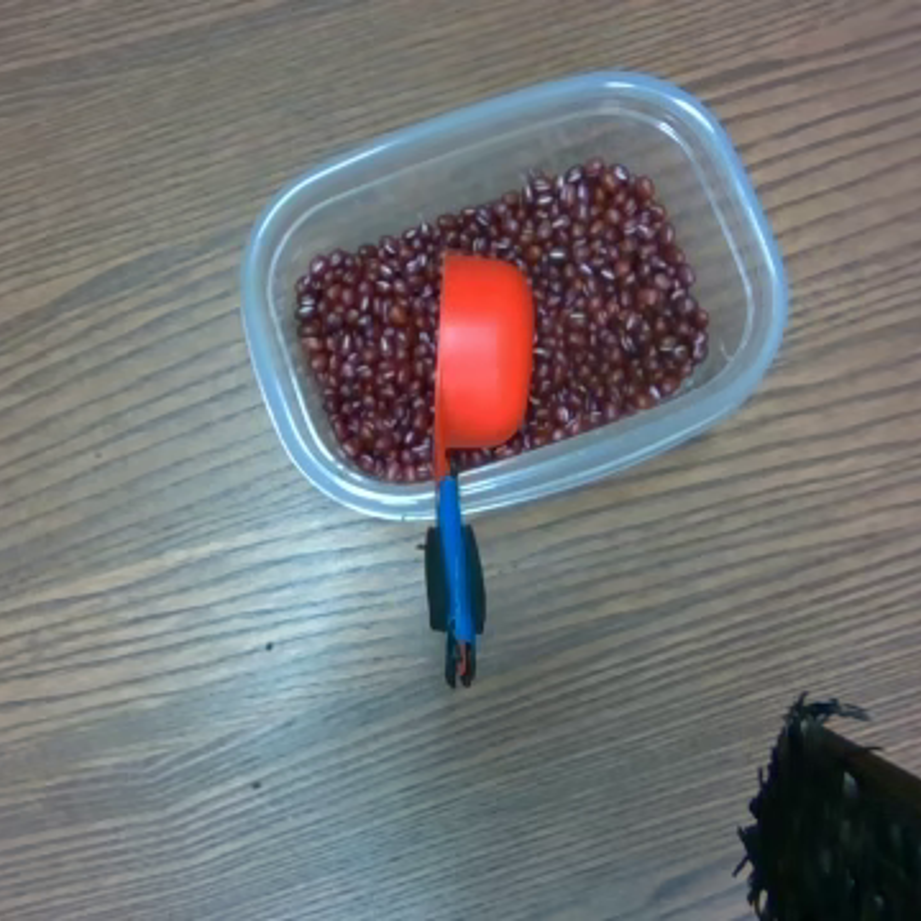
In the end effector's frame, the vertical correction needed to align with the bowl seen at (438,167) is 44mm up.
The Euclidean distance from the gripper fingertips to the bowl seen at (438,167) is 221mm.
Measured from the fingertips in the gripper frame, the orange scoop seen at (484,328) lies 34mm to the right, 2mm up and 171mm forward.
